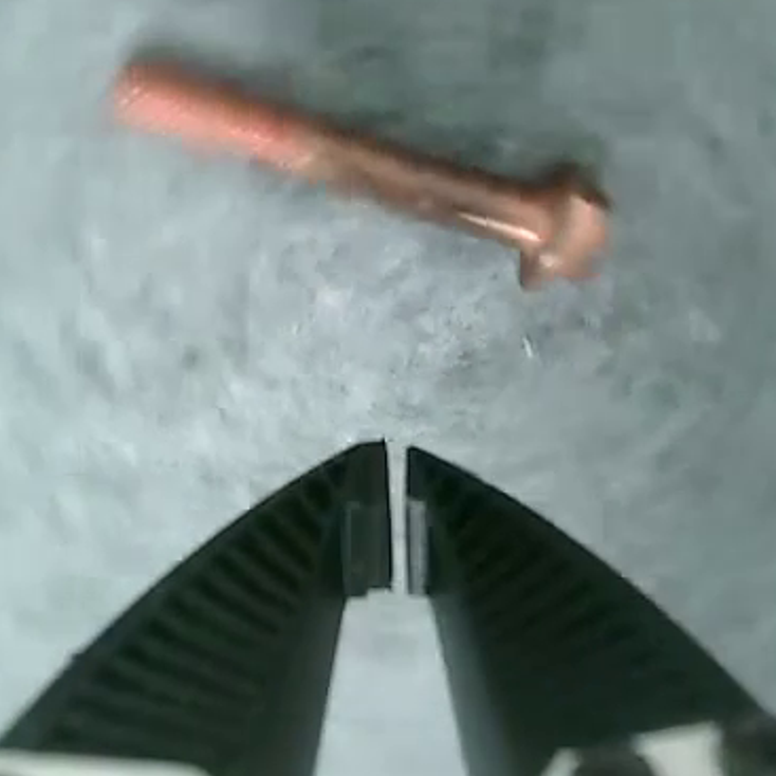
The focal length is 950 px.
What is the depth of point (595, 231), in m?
0.156
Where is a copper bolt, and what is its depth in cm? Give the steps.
Position in the image: (552, 216)
Endpoints: (122, 119), (606, 240)
Size in pixels = √((606 − 122)² + (240 − 119)²) = 499 px
True size ≈ 7.9 cm
Distance = focal length × true size ÷ size in pixels = 950 × 7.9 ÷ 499 = 15.0 cm
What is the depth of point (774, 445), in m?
0.183
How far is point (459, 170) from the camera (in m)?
0.151
